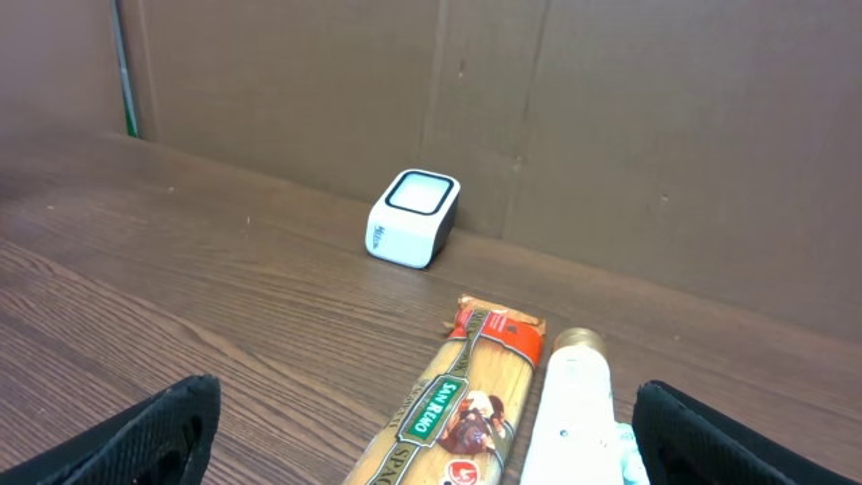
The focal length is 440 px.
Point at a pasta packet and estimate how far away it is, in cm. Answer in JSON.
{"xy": [441, 445], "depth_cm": 26.6}
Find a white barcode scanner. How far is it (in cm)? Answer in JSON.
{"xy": [411, 220], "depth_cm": 52.9}
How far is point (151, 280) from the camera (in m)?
0.450
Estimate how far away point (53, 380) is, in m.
0.321
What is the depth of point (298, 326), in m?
0.412
